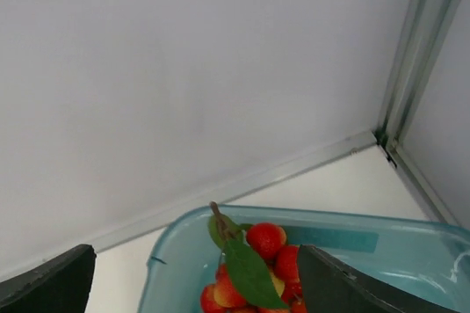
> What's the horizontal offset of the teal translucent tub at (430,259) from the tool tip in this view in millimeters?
right by 244 millimeters
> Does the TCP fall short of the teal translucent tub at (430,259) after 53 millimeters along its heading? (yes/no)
yes
